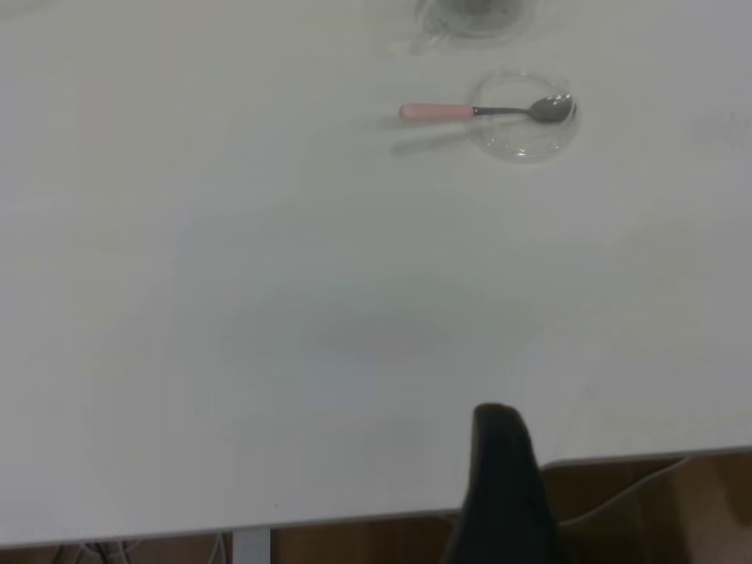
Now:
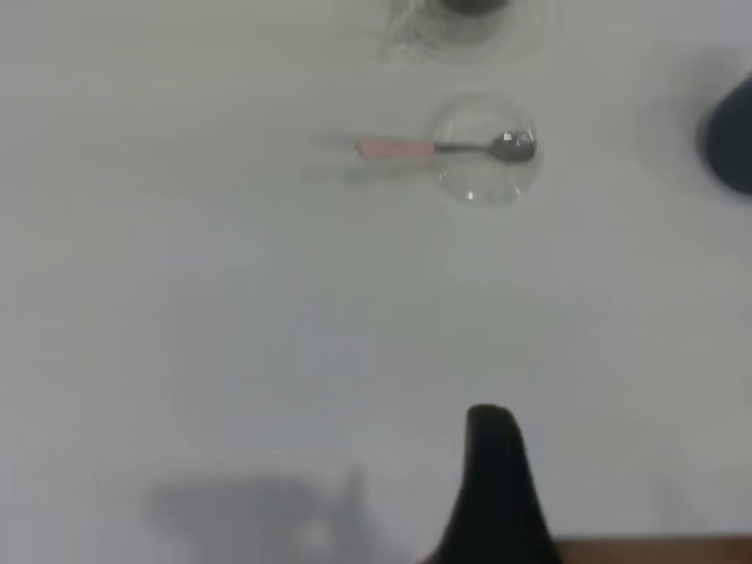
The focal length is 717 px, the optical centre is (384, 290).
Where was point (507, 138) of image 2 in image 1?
[543, 100]
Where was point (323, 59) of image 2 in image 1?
[365, 55]
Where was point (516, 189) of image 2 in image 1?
[555, 145]
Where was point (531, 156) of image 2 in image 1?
[568, 114]
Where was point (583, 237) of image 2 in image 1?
[631, 178]
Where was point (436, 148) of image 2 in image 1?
[475, 110]
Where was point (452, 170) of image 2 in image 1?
[495, 133]
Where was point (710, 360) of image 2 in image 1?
out of view
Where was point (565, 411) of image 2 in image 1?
[637, 337]
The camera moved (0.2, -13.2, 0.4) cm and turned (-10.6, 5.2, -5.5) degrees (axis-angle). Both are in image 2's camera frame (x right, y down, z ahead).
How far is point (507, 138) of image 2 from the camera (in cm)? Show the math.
Match in image 1: (543, 100)
Lens distortion: small
Without the rotation = (543, 100) rotated by (10.6, -5.2, 5.5) degrees = (509, -32)
Parallax in y = -32 − 138 = -170 px
Pixels from centre = -32 − 290 = -322 px
Depth = (focal length × move down − pixels from centre × move ahead) ÷ parallax = (717 × (-13.2) − (-322) × 0.4) ÷ (-170) = (-9464.4 − (-128.8)) ÷ (-170) = -9335.6 ÷ (-170) = 54.9 cm
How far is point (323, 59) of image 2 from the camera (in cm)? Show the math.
Match in image 1: (365, 55)
Lens distortion: small
Without the rotation = (365, 55) rotated by (10.6, -5.2, 5.5) degrees = (327, -109)
Parallax in y = -109 − 59 = -168 px
Pixels from centre = -109 − 290 = -399 px
Depth = (focal length × move down − pixels from centre × move ahead) ÷ parallax = (717 × (-13.2) − (-399) × 0.4) ÷ (-168) = (-9464.4 − (-159.6)) ÷ (-168) = -9304.8 ÷ (-168) = 55.4 cm
